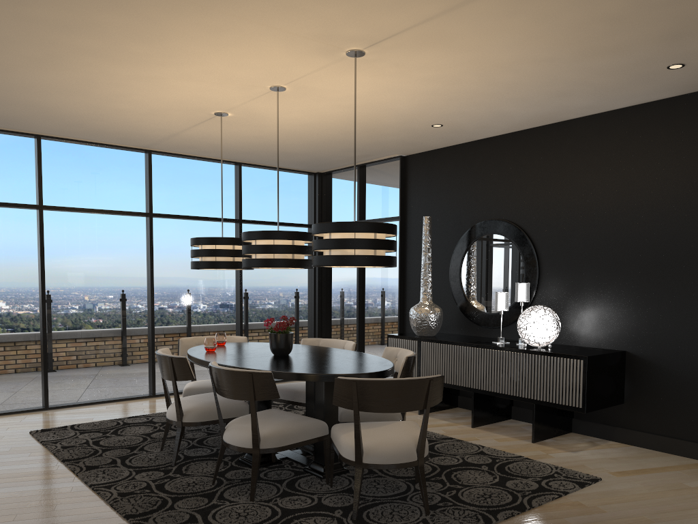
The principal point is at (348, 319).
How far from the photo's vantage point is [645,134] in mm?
4742

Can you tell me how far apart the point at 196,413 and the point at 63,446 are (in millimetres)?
1294

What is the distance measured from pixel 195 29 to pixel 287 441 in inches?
95.9

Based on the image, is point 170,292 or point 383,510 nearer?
point 383,510

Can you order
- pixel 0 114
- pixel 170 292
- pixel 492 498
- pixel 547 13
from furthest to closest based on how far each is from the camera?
1. pixel 170 292
2. pixel 0 114
3. pixel 492 498
4. pixel 547 13

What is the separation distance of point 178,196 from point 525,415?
14.6 feet

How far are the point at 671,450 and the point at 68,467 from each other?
4.50m

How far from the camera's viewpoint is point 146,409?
614cm

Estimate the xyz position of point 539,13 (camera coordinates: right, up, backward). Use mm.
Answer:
(1000, 1607, -3158)

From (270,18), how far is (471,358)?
3.32 metres

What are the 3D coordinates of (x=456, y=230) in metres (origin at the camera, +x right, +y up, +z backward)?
(1.12, 0.92, -6.28)

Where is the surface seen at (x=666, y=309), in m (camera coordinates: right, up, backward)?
(2.47, 0.08, -4.67)

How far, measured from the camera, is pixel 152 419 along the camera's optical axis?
18.4 feet

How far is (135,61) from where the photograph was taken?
389 centimetres

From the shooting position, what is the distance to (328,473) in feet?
12.8

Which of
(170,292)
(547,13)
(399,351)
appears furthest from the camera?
(170,292)

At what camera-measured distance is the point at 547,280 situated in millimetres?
5470

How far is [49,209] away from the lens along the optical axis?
237 inches

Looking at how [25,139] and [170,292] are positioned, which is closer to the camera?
[25,139]

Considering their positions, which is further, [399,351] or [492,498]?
[399,351]

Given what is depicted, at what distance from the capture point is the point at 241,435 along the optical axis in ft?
12.1

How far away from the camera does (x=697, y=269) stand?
177 inches

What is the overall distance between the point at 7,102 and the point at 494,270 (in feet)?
14.7
